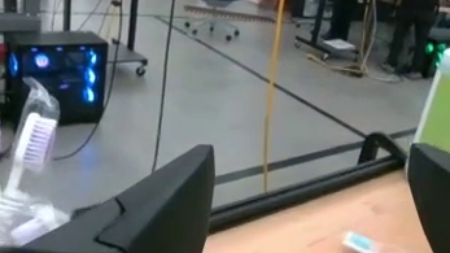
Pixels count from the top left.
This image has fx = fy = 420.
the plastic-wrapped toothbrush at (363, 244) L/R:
right
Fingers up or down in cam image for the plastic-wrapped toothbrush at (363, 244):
down
